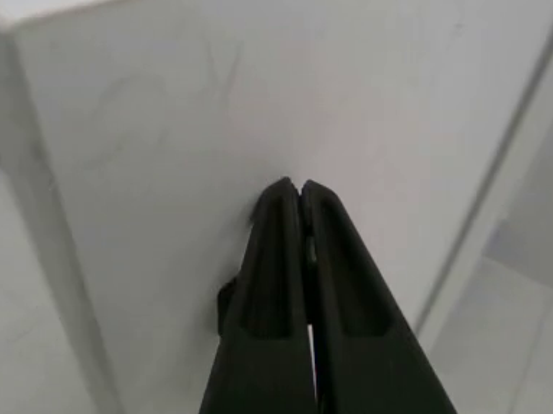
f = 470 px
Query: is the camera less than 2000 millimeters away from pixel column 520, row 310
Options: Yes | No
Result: Yes
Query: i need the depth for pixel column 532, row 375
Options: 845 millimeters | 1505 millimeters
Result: 845 millimeters
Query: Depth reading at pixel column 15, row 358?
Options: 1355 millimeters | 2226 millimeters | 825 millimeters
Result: 825 millimeters
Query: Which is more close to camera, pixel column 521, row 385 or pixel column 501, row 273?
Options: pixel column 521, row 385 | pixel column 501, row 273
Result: pixel column 521, row 385
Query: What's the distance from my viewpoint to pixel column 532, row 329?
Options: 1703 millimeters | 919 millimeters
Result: 919 millimeters
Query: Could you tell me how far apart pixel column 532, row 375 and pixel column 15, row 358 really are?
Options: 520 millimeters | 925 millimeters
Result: 925 millimeters
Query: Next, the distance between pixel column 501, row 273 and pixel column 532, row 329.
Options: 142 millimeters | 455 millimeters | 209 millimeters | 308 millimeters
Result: 142 millimeters
